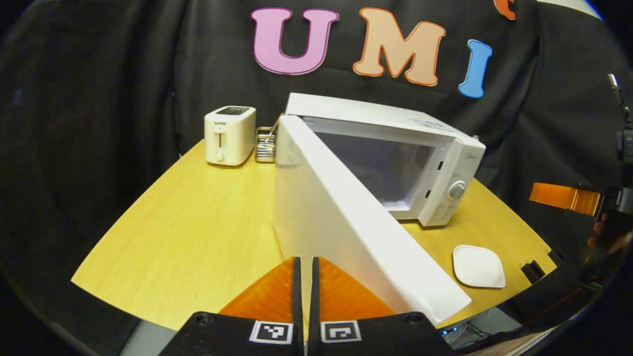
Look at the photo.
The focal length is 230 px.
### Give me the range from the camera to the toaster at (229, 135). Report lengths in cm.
57.8 cm

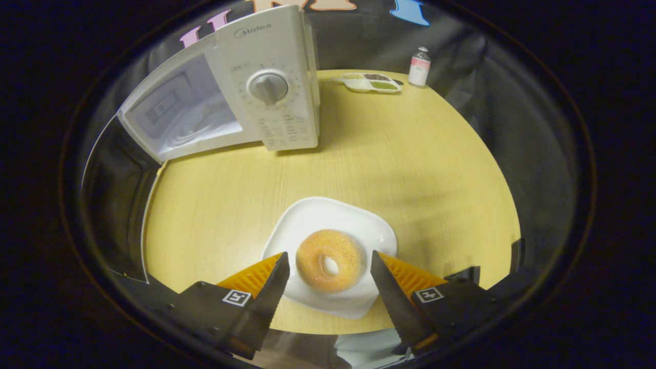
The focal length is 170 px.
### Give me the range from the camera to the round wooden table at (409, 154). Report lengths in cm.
22.2 cm

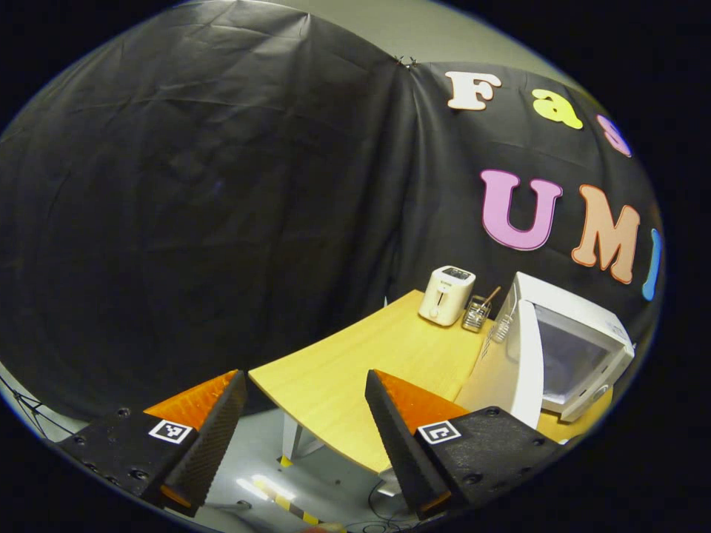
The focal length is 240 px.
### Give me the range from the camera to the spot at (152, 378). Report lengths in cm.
37.4 cm

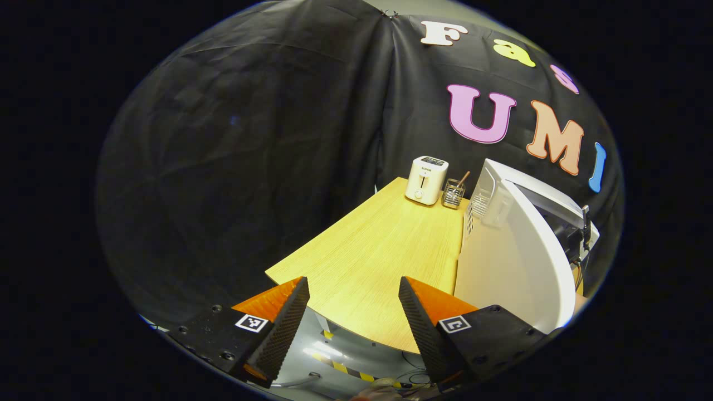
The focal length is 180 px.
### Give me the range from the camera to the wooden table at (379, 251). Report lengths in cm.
37.0 cm

